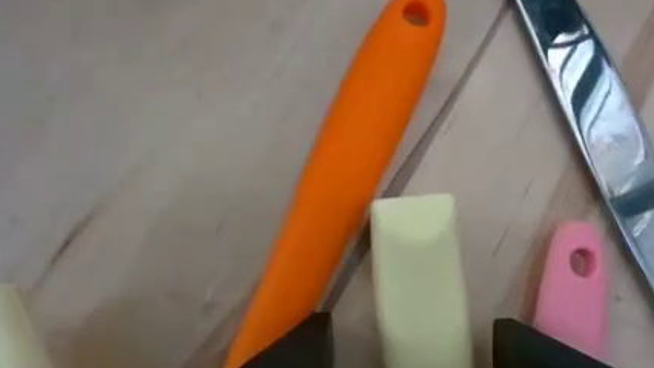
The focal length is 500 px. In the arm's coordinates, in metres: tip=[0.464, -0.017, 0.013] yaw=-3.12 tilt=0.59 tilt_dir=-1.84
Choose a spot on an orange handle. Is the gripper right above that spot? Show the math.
Orange handle: pixel (350, 169)
Going straight down, the gripper lands at: (414, 336)
Error right in the image ≈ -0.015 m
Error up in the image ≈ 0.033 m
Image right, in the arm's axes = (cos(yaw), sin(yaw)) = (cos(-3.12), sin(-3.12)) = (-1.000, -0.022)
Image up, in the arm's axes = (-sin(yaw), cos(yaw)) = (0.022, -1.000)
Move = error right * image right + error up * image up = -0.015 * (-1.000, -0.022) + 0.033 * (0.022, -1.000) = (0.016, -0.033) m
Goal = tip + move = (0.464, -0.017) + (0.016, -0.033) = (0.480, -0.050) m
Distance to move = sqrt(0.016^2 + (-0.033)^2) = 0.037 m
Lined up (within 0.02 m)? 0.037 >= 0.02, so no
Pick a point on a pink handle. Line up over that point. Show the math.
Pink handle: pixel (571, 282)
Going straight down, the gripper lands at: (414, 336)
Error right in the image ≈ 0.034 m
Error up in the image ≈ 0.011 m
Image right, in the arm's axes = (cos(yaw), sin(yaw)) = (cos(-3.12), sin(-3.12)) = (-1.000, -0.022)
Image up, in the arm's axes = (-sin(yaw), cos(yaw)) = (0.022, -1.000)
Move = error right * image right + error up * image up = 0.034 * (-1.000, -0.022) + 0.011 * (0.022, -1.000) = (-0.034, -0.012) m
Goal = tip + move = (0.464, -0.017) + (-0.034, -0.012) = (0.430, -0.029) m
Distance to move = sqrt((-0.034)^2 + (-0.012)^2) = 0.036 m
Lined up to begin with (within 0.02 m)? 0.036 >= 0.02, so no
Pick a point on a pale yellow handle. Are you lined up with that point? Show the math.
Pale yellow handle: pixel (419, 307)
Going straight down, the gripper lands at: (414, 336)
Error right in the image ≈ -0.002 m
Error up in the image ≈ 0.005 m
Image right, in the arm's axes = (cos(yaw), sin(yaw)) = (cos(-3.12), sin(-3.12)) = (-1.000, -0.022)
Image up, in the arm's axes = (-sin(yaw), cos(yaw)) = (0.022, -1.000)
Move = error right * image right + error up * image up = -0.002 * (-1.000, -0.022) + 0.005 * (0.022, -1.000) = (0.002, -0.005) m
Goal = tip + move = (0.464, -0.017) + (0.002, -0.005) = (0.466, -0.022) m
Distance to move = sqrt(0.002^2 + (-0.005)^2) = 0.005 m
Lined up (within 0.02 m)? 0.005 < 0.02, so yes
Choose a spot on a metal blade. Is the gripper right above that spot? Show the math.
Metal blade: pixel (610, 138)
Going straight down, the gripper lands at: (414, 336)
Error right in the image ≈ 0.046 m
Error up in the image ≈ 0.046 m
Image right, in the arm's axes = (cos(yaw), sin(yaw)) = (cos(-3.12), sin(-3.12)) = (-1.000, -0.022)
Image up, in the arm's axes = (-sin(yaw), cos(yaw)) = (0.022, -1.000)
Move = error right * image right + error up * image up = 0.046 * (-1.000, -0.022) + 0.046 * (0.022, -1.000) = (-0.045, -0.047) m
Goal = tip + move = (0.464, -0.017) + (-0.045, -0.047) = (0.419, -0.064) m
Distance to move = sqrt((-0.045)^2 + (-0.047)^2) = 0.065 m
Lined up (within 0.02 m)? 0.065 >= 0.02, so no
